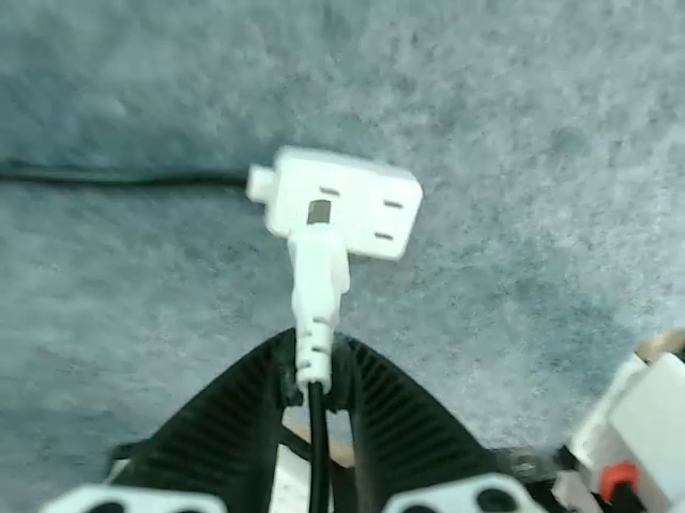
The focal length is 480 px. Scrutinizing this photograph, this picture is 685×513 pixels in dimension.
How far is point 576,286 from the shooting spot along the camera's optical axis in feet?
0.672

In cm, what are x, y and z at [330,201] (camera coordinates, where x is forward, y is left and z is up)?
(15.5, 0.8, 1.8)

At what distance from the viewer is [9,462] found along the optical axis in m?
0.212

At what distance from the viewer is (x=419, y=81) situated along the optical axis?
0.521 feet

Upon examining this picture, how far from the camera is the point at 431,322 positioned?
0.205 metres

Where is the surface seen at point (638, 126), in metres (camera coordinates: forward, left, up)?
(0.174, -0.102, 0.047)

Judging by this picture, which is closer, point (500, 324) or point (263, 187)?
point (263, 187)

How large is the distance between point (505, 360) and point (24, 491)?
22.9 cm

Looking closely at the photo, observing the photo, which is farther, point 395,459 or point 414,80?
point 414,80

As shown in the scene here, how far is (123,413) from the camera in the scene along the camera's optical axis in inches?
8.19

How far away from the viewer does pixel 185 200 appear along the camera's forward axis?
0.169 m

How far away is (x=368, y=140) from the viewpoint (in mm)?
166

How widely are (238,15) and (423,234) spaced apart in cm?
9.7

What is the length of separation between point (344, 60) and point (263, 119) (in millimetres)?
32

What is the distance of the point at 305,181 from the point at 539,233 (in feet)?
0.320

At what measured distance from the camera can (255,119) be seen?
0.159 meters

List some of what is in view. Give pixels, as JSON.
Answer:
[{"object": "black socket cord", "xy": [108, 177]}]

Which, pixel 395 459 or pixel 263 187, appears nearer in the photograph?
pixel 395 459
